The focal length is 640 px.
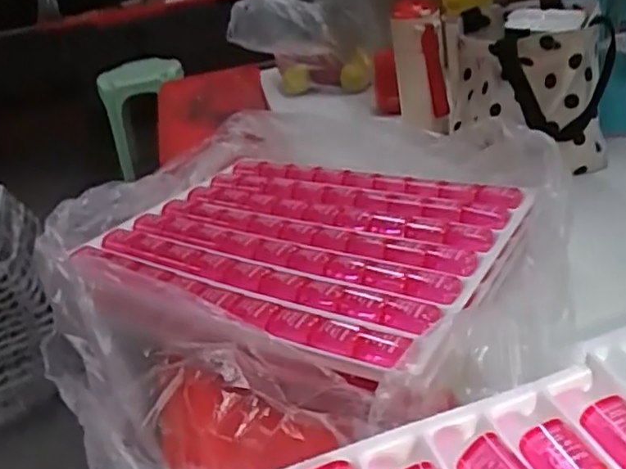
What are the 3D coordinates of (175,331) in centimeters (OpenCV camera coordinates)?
(-12.3, 8.8, 59.0)

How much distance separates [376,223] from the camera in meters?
0.650

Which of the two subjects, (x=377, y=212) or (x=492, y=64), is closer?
(x=377, y=212)

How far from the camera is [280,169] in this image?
0.790 m

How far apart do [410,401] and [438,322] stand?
2.53 inches

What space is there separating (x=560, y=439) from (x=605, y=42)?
0.553 m

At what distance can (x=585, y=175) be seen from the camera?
76.8 centimetres

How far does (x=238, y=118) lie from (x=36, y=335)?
1.013m

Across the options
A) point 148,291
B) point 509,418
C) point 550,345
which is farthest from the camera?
point 148,291

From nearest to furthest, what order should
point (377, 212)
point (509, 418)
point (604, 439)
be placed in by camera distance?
point (604, 439) < point (509, 418) < point (377, 212)

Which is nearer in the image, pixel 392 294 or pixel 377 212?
pixel 392 294

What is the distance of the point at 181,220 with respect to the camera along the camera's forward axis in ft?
2.376

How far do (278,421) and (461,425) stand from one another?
0.133m

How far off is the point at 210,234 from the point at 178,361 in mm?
216

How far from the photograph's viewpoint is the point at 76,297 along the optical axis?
0.575 meters

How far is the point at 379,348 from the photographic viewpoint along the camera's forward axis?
47.5cm

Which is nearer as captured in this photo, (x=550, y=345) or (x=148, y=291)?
(x=550, y=345)

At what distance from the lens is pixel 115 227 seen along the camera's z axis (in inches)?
27.97

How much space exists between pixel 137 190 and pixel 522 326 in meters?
0.470

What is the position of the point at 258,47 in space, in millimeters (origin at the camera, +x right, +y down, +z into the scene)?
(-113, -397, 1380)

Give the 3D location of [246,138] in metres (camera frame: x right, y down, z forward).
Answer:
(-0.090, -0.130, 0.885)

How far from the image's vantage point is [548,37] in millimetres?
697

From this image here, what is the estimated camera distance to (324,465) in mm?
354
